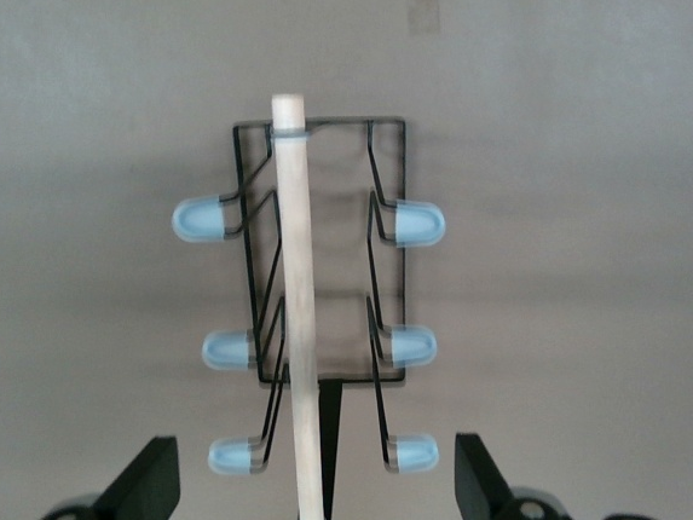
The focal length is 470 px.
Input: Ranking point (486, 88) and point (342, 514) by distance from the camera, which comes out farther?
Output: point (342, 514)
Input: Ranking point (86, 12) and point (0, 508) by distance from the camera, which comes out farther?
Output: point (0, 508)
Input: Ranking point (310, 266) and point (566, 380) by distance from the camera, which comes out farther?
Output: point (566, 380)
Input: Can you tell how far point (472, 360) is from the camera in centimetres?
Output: approx. 41.6 centimetres
